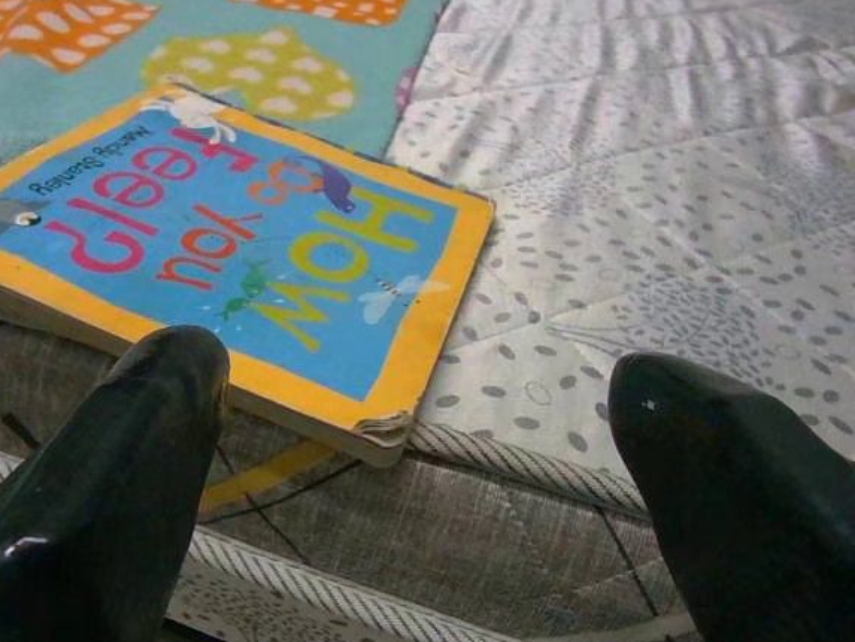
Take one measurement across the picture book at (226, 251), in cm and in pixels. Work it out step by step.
Real size: about 19.0 cm
Opposite edges: (8, 164), (444, 339)
Size in the image = sqrt((444 - 8)^2 + (339 - 164)^2) = 470 px
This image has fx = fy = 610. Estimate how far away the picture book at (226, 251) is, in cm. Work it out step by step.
Distance = focal length * real size / size in the image = 610 * 19.0 / 470 = 24.7 cm
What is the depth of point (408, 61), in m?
0.419
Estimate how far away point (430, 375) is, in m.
0.212
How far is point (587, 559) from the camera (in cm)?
19.9
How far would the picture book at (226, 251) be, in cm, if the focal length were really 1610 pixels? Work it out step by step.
Distance = focal length * real size / size in the image = 1610 * 19.0 / 470 = 65.1 cm
